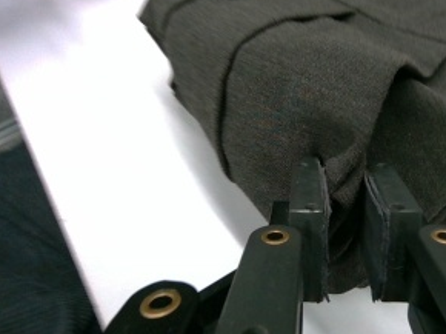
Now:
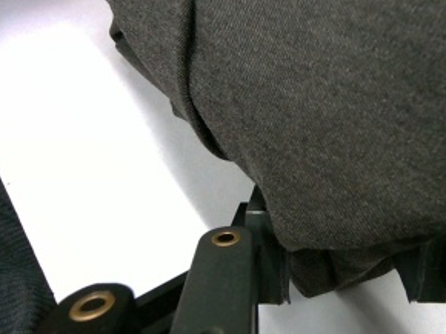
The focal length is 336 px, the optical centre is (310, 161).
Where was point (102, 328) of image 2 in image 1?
on the gripper
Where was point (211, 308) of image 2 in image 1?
on the gripper
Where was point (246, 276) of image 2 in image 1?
on the gripper
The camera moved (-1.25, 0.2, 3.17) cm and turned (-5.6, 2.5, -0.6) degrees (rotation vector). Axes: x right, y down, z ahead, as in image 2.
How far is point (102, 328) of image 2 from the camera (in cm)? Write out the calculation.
In image 1: it moves with the camera, so can't triangulate
Depth by eye ≈ 5.1 cm
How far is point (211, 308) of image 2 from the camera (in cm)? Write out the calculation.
In image 1: it moves with the camera, so can't triangulate
Depth by eye ≈ 5.4 cm
